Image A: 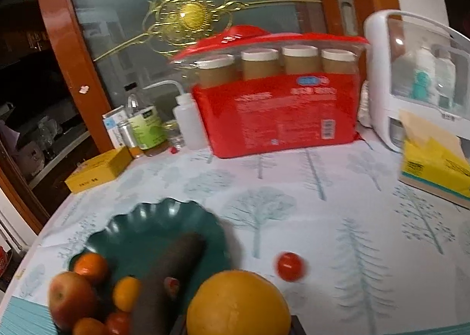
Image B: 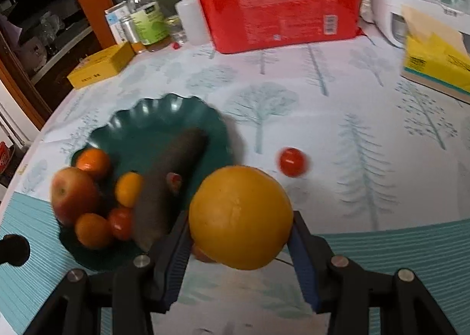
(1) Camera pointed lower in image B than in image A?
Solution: yes
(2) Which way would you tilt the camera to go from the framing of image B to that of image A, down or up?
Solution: up
